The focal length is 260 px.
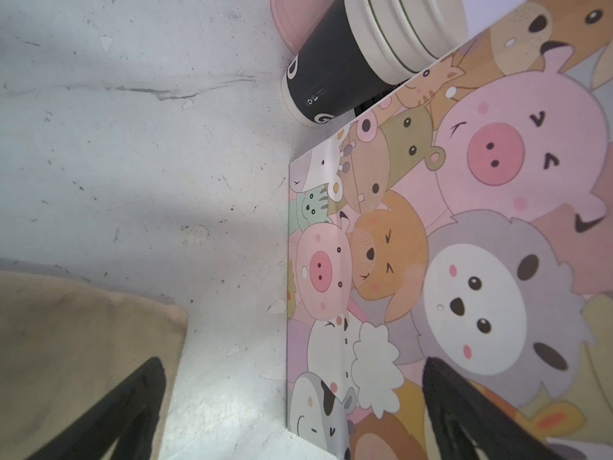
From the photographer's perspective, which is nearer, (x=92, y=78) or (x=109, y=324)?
(x=109, y=324)

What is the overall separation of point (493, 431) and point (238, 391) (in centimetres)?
15.9

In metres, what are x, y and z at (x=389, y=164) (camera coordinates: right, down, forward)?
(0.050, -0.037, 0.157)

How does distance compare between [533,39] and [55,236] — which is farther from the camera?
[55,236]

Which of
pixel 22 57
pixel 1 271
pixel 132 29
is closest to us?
pixel 1 271

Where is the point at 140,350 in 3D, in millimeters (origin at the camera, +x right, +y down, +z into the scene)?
(-91, 61, 138)

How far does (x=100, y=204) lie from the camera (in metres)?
0.145

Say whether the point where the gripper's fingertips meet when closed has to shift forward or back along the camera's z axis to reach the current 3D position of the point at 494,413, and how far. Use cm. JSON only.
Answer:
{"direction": "back", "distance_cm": 2.5}

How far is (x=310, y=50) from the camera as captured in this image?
218 millimetres

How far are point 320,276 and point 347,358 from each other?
2.13 inches

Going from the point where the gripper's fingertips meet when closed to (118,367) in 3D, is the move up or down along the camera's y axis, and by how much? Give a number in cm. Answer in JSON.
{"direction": "down", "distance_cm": 1.8}

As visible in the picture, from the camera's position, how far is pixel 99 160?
0.149 m

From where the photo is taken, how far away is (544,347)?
0.315 feet

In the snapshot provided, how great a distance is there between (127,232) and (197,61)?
0.454 ft

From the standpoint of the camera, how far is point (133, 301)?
13.9 cm

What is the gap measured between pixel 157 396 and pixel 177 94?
183 mm

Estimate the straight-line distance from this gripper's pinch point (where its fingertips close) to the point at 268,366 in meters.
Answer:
0.117

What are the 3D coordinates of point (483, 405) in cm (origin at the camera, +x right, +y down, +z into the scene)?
(4.9, 4.6, 7.4)

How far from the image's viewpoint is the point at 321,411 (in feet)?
0.575

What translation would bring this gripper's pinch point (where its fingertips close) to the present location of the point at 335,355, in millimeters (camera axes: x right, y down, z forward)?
(22, 29, 76)

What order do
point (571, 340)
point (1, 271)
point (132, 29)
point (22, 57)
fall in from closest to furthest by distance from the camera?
point (571, 340) → point (1, 271) → point (22, 57) → point (132, 29)

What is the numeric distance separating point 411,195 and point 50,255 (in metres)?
0.192

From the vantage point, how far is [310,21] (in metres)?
0.250

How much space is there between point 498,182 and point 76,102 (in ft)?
0.738

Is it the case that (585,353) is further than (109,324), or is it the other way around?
(109,324)

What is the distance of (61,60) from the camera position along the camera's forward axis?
0.144 m

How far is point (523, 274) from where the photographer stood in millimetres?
103
